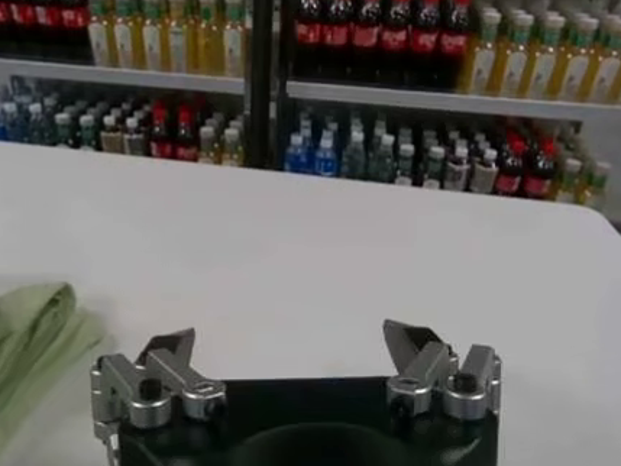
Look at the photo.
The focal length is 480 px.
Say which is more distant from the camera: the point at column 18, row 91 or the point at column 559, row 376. the point at column 18, row 91
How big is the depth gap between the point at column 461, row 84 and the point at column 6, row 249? ~81.9 cm
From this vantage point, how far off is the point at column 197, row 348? ~33.5 cm
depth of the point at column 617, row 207 ~134.0 cm
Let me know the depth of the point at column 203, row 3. ~118.4 cm
